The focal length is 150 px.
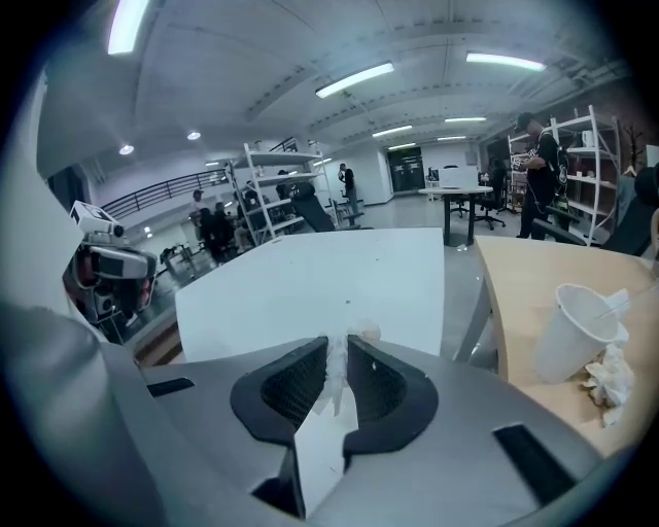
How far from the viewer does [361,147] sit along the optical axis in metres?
4.940

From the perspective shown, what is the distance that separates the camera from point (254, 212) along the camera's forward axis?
7.749ft

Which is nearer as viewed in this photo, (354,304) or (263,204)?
(354,304)

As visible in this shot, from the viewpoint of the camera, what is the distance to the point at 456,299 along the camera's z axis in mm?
1089

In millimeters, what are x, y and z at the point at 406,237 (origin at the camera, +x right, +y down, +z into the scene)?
(194, -73, 416)

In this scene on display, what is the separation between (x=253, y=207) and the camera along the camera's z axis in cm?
234.3

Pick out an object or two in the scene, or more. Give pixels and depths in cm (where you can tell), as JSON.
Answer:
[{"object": "white tabletop", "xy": [309, 283], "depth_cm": 31.4}, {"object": "white tissue", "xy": [332, 387]}]

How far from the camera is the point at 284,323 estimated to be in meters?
0.223

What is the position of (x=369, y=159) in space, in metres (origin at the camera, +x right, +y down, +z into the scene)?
(1.163, -3.820, 5.024)

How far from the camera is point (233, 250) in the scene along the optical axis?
10.412ft

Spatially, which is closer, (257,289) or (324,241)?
(257,289)

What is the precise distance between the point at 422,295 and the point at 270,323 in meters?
0.237

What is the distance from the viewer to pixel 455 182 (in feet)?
4.757

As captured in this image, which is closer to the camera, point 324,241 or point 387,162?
point 324,241

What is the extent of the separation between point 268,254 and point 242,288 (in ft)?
0.796

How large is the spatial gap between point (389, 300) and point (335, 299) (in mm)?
86

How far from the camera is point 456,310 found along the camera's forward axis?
100.0 centimetres

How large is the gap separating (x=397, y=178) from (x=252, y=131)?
5022 mm
